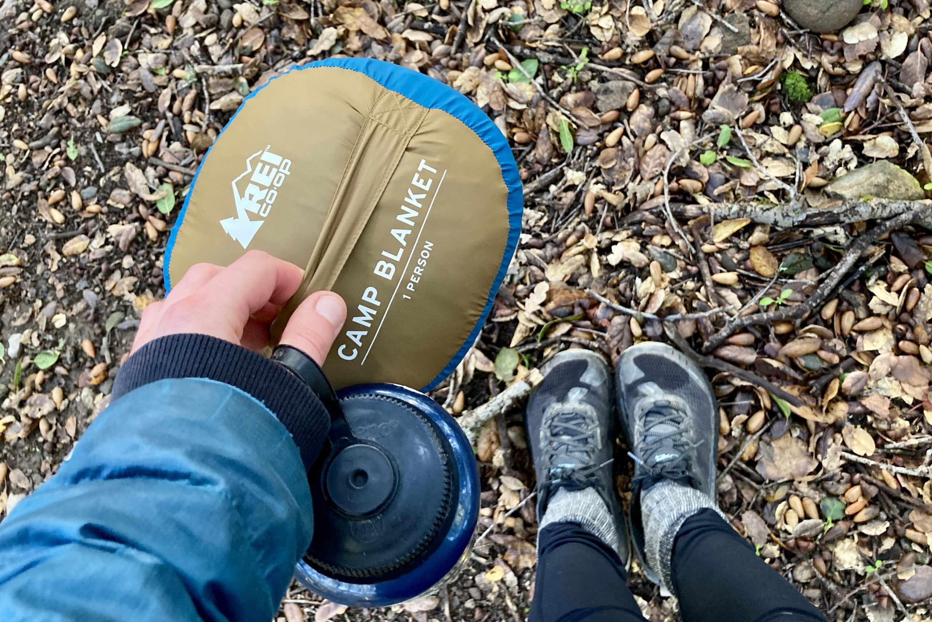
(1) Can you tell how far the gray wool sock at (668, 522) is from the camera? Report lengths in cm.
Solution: 60.8
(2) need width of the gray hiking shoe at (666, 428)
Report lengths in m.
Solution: 0.087
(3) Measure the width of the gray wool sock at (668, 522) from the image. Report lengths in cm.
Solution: 7.6
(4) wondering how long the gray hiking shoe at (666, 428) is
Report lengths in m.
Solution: 0.221
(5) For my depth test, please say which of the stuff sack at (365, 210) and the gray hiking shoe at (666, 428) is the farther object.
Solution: gray hiking shoe
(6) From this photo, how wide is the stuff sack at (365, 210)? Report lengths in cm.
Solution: 23.5
